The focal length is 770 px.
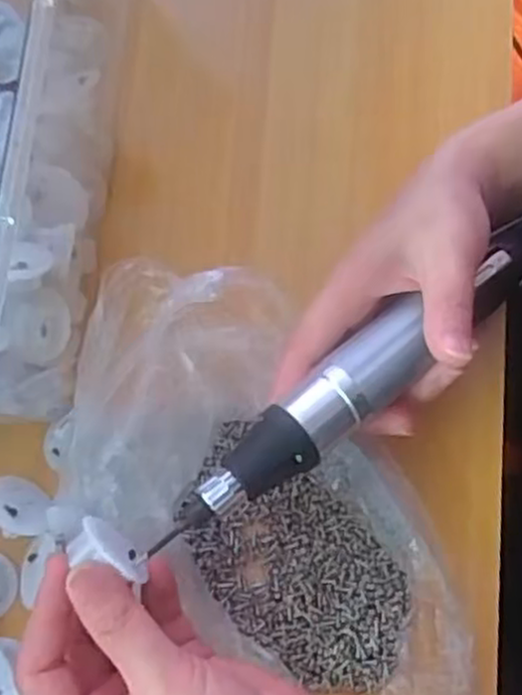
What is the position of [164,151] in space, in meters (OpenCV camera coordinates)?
(-0.056, -0.117, 0.479)

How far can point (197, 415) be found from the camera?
0.366 meters

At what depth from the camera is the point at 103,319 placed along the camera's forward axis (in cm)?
34.0

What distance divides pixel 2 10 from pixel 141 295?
0.204 m

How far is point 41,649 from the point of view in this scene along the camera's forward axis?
0.280m

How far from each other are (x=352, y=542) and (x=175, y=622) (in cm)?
8.6

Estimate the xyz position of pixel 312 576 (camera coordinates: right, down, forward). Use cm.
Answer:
(2.5, 10.7, 35.3)

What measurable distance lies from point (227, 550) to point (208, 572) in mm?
13

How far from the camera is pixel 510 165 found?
13.61 inches

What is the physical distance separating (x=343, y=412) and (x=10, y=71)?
10.27 inches

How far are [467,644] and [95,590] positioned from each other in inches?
6.33

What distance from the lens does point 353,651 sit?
1.121 feet

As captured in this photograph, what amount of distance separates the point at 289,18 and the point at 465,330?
25.7 centimetres

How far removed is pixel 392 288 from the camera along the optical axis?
1.060 feet

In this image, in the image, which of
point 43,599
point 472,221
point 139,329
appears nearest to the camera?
point 43,599

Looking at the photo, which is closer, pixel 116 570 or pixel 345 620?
pixel 116 570

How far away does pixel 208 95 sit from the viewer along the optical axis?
0.475 metres

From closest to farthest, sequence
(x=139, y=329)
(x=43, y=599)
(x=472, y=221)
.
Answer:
(x=43, y=599) → (x=472, y=221) → (x=139, y=329)

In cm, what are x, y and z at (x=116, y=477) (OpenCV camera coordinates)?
(-5.9, 5.5, 33.1)

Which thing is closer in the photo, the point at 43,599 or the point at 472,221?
the point at 43,599

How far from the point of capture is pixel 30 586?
36.4 cm

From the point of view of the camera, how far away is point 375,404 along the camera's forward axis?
317 millimetres

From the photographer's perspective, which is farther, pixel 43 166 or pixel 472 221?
pixel 43 166
